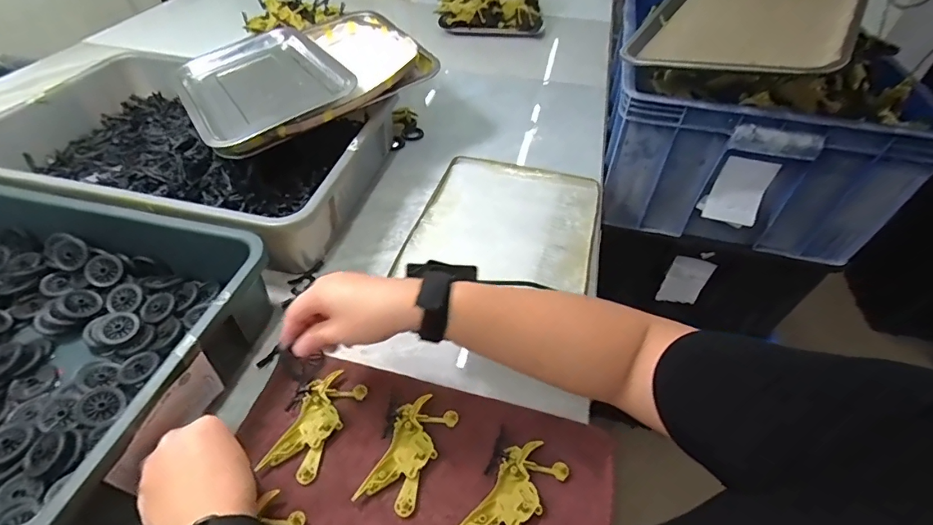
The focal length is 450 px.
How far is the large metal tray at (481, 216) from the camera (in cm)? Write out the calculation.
Edge pixels: (393, 261), (596, 280)
Real size ≈ 28.7 cm
Size in pixels = √((596 - 393)² + (280 - 261)²) = 204 px
Distance from the camera = focal length · real size / size in pixels = 450 · 28.7 / 204 = 63.3 cm
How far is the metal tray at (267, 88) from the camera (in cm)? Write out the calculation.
Edge pixels: (196, 132), (345, 67)
Real size ≈ 23.6 cm
Size in pixels = √((345 - 196)² + (132 - 67)²) = 163 px
Distance from the camera = focal length · real size / size in pixels = 450 · 23.6 / 163 = 65.2 cm
